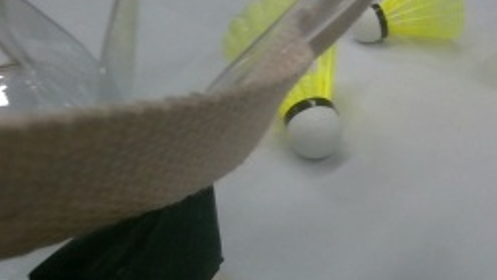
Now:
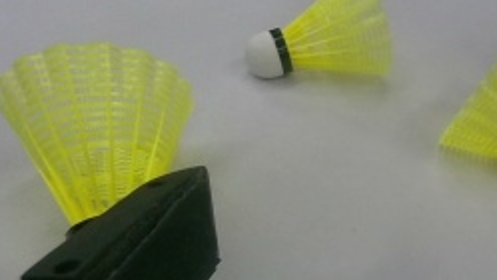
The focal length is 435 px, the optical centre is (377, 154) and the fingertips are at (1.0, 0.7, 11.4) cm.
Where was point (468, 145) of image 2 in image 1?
out of view
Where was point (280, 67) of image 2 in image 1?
[379, 31]
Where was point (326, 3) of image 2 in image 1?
out of view
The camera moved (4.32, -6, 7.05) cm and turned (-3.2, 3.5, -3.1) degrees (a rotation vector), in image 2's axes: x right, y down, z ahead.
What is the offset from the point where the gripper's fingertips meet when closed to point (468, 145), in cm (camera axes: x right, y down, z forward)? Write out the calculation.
In image 1: out of view, so can't triangulate
Estimated depth ≈ 22.4 cm
Right of the camera = (x - centre x) * depth / focal length = (468 - 377) * 22.4 / 435 = 4.7 cm
Down from the camera = (y - centre y) * depth / focal length = (145 - 154) * 22.4 / 435 = -0.5 cm
From the fingertips = (right, down, depth) - fingertips = (4.7, -0.5, 22.4) - (1.0, 0.7, 11.4) = (3.7, -1.2, 11.0) cm
If I closed now, would that point be between the fingertips? no
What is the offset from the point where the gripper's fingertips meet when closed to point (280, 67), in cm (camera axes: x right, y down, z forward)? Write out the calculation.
In image 1: (379, 31)
Lens distortion: small
With the camera's turn undone = (379, 31) rotated by (3.2, -3.5, 3.1) degrees = (360, 4)
Shift in x = 360 - 280 = 80 px
Pixels from centre = 360 - 377 = -17 px
Depth = (focal length * move right - pixels from centre * move ahead) / shift = (435 * 4.32 - (-17) * 7.05) / 80 = (1879.2 - (-119.85)) / 80 = 1999.05 / 80 = 25.0 cm
Right of the camera = (x - centre x) * depth / focal length = (280 - 377) * 25.0 / 435 = -5.6 cm
Down from the camera = (y - centre y) * depth / focal length = (67 - 154) * 25.0 / 435 = -5.0 cm
From the fingertips = (right, down, depth) - fingertips = (-5.6, -5.0, 25.0) - (1.0, 0.7, 11.4) = (-6.6, -5.7, 13.6) cm
If I closed now, would that point be between the fingertips? no
